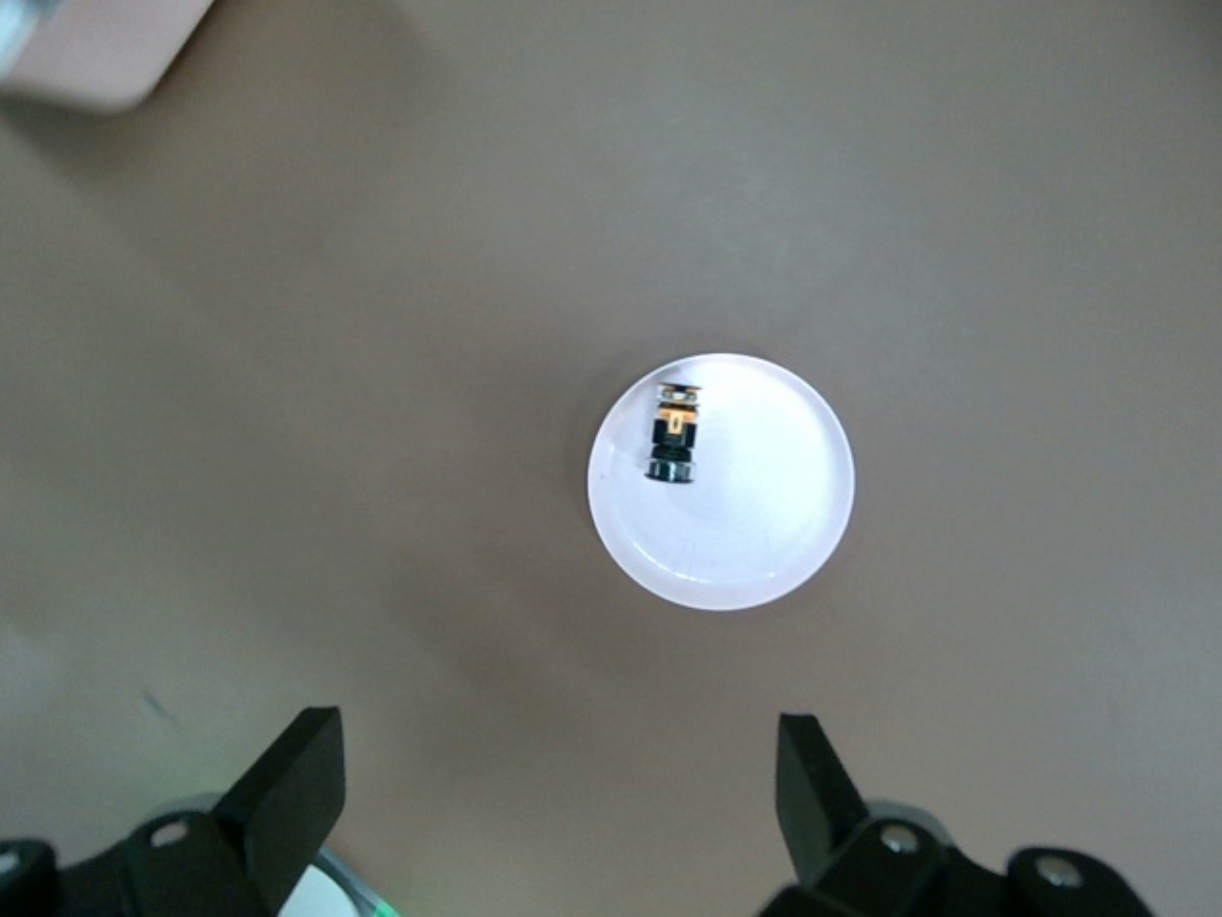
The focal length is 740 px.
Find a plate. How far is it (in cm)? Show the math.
Location: (732, 539)
Edges: (628, 573), (812, 389)
Size in the image = sqrt((812 - 628)**2 + (573 - 389)**2) = 260 px
Physical size ~ 18.4 cm
Depth = focal length * physical size / size in the image = 740 * 18.4 / 260 = 52.4 cm
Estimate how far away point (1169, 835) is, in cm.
55.4
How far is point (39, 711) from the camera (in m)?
0.634
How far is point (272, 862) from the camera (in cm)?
11.8
